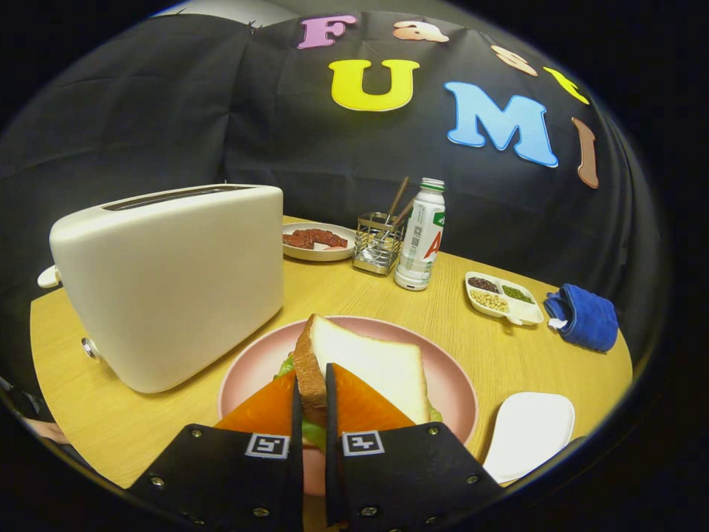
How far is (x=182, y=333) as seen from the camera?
0.485ft

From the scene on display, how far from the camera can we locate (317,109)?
0.68m

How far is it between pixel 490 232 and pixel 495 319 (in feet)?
1.33

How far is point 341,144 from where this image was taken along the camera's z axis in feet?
2.31

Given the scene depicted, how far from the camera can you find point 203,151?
74.2 cm

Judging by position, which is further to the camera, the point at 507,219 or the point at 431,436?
the point at 507,219

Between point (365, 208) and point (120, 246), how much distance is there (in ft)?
2.33

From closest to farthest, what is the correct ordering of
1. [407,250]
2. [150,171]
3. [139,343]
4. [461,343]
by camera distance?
[139,343], [461,343], [407,250], [150,171]

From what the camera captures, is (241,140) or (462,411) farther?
(241,140)

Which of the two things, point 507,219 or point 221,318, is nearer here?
point 221,318

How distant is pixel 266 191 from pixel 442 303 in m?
0.32

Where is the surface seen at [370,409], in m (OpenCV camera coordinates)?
(0.010, 0.073, 0.090)

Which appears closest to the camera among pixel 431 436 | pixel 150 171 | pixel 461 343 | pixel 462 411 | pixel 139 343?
pixel 431 436

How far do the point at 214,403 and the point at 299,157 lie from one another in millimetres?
848

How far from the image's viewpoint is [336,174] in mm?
745

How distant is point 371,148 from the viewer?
0.68 metres

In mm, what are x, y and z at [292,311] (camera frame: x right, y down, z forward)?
(-80, 69, 306)

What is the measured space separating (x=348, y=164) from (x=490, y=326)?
2.164 feet

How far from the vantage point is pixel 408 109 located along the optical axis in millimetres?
600

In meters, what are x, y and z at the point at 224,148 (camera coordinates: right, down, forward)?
(-0.545, -0.611, 0.841)

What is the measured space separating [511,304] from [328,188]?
0.66 m

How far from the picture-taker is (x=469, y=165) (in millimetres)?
602

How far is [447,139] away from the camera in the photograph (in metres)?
0.60
